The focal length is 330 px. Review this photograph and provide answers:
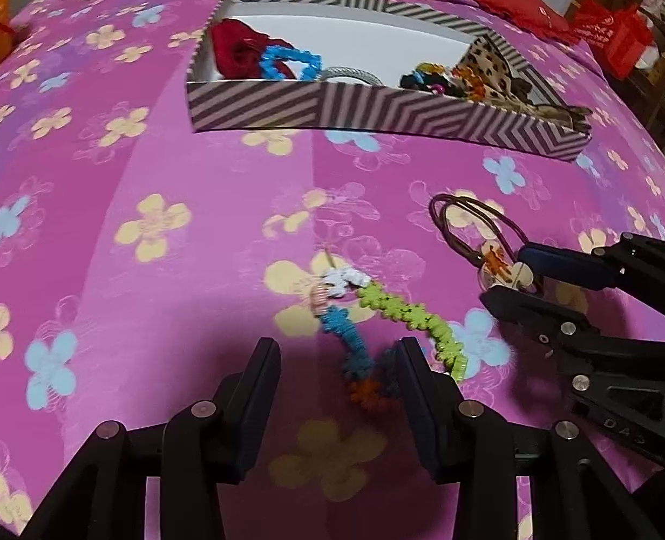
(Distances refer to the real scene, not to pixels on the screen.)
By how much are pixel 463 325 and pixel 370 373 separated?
54 millimetres

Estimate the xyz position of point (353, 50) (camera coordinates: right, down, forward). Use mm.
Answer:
(19, -206, 262)

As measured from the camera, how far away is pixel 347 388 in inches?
5.11

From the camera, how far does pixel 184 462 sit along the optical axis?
0.189 feet

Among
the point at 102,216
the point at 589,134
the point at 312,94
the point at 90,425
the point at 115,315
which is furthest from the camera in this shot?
the point at 589,134

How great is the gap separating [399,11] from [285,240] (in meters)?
0.335

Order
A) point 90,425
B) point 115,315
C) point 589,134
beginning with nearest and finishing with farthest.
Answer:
point 90,425, point 115,315, point 589,134

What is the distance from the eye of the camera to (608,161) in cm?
27.5

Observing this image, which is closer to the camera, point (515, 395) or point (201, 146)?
point (515, 395)

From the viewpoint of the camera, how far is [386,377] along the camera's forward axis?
0.430 feet

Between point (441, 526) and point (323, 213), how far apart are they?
16.1 cm

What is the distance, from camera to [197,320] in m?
0.133

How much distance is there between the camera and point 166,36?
25.0 cm

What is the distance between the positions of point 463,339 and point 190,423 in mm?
124

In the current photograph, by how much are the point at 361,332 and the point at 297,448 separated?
0.185 feet

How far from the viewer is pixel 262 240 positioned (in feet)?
0.512

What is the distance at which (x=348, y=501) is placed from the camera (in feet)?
0.352

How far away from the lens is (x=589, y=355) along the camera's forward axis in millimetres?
97

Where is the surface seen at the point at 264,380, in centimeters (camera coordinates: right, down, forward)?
(-2.1, 3.4, 9.6)

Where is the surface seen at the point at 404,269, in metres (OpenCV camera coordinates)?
(0.035, 0.000, 0.160)

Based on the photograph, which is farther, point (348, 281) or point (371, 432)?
point (348, 281)

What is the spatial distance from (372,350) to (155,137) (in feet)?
0.595
